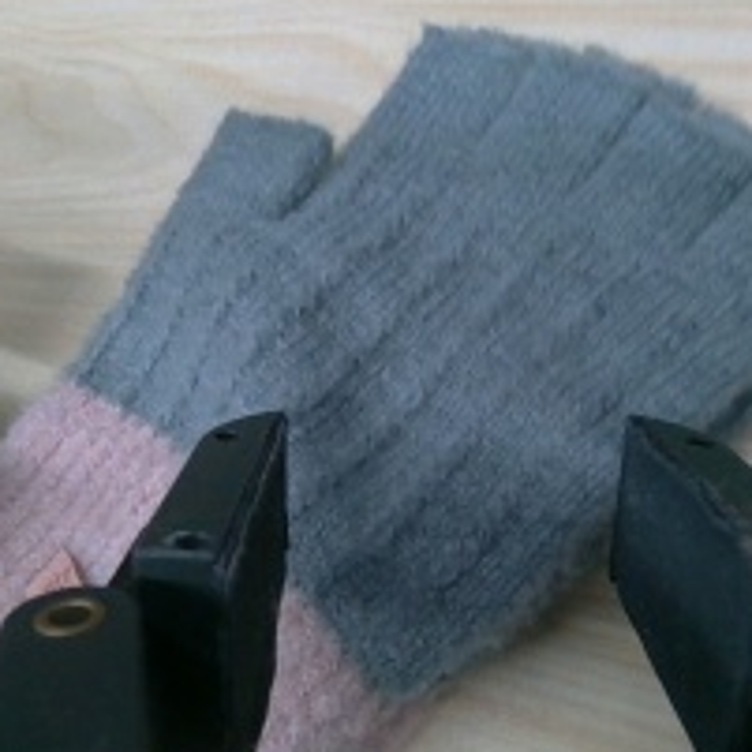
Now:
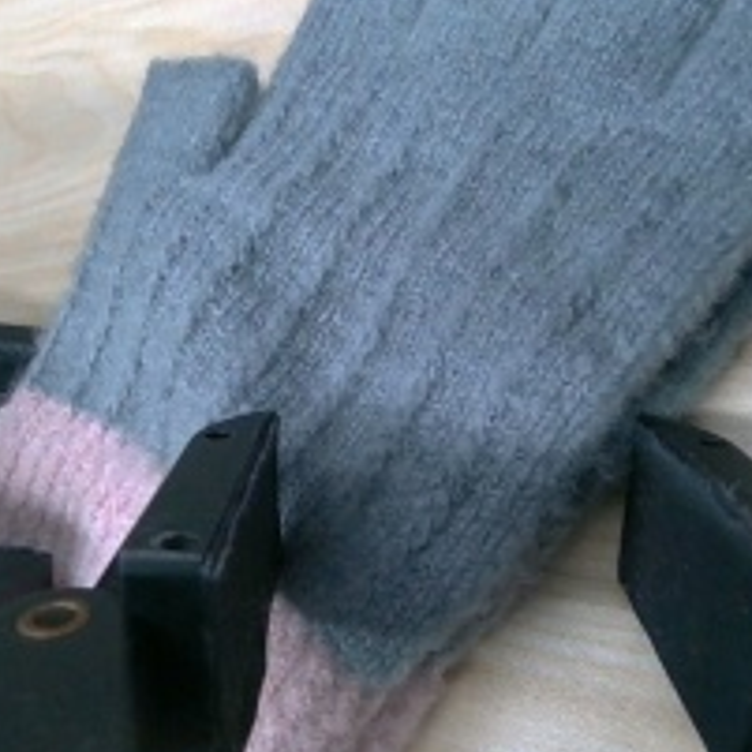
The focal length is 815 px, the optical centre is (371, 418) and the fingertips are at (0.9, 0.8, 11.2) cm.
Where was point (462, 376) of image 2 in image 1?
[497, 445]
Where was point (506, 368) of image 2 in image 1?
[540, 445]
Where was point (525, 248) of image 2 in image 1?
[563, 350]
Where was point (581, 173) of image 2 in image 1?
[616, 298]
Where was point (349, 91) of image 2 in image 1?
[419, 182]
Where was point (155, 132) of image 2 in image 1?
[228, 173]
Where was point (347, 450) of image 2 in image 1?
[380, 487]
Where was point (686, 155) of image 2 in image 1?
[702, 301]
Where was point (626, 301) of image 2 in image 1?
[644, 409]
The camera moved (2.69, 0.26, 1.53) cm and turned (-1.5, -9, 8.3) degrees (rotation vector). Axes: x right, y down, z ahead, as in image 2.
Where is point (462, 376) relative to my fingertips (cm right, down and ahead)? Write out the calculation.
Match in image 1: (497, 445)
Lens distortion: small
Corrected for the turn = (497, 445) rotated by (1.5, 9, -8.3) degrees = (633, 396)
Parallax in x = 633 - 462 = 171 px
Pixels from centre = 633 - 371 = 262 px
Depth = (focal length · move right - pixels from centre · move ahead) / parallax = (815 · 2.69 - 262 · 1.53) / 171 = (2192.35 - 400.86) / 171 = 1791.49 / 171 = 10.5 cm
Right of the camera = (x - centre x) · depth / focal length = (462 - 371) · 10.5 / 815 = 1.2 cm
Down from the camera = (y - centre y) · depth / focal length = (376 - 418) · 10.5 / 815 = -0.5 cm
Offset = (right, down, depth) - fingertips = (1.2, -0.5, 10.5) - (0.9, 0.8, 11.2) = (0.3, -1.3, -0.7) cm
Would closing now pinch that exact spot? maybe
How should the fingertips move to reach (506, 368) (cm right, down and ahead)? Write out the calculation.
Match in image 1: (540, 445)
Lens distortion: small
Corrected for the turn = (540, 445) rotated by (1.5, 9, -8.3) degrees = (679, 389)
Parallax in x = 679 - 506 = 173 px
Pixels from centre = 679 - 371 = 308 px
Depth = (focal length · move right - pixels from centre · move ahead) / parallax = (815 · 2.69 - 308 · 1.53) / 173 = (2192.35 - 471.24) / 173 = 1721.11 / 173 = 9.9 cm
Right of the camera = (x - centre x) · depth / focal length = (506 - 371) · 9.9 / 815 = 1.6 cm
Down from the camera = (y - centre y) · depth / focal length = (368 - 418) · 9.9 / 815 = -0.6 cm
Offset = (right, down, depth) - fingertips = (1.6, -0.6, 9.9) - (0.9, 0.8, 11.2) = (0.7, -1.4, -1.3) cm
Would closing now pinch that exact spot? maybe
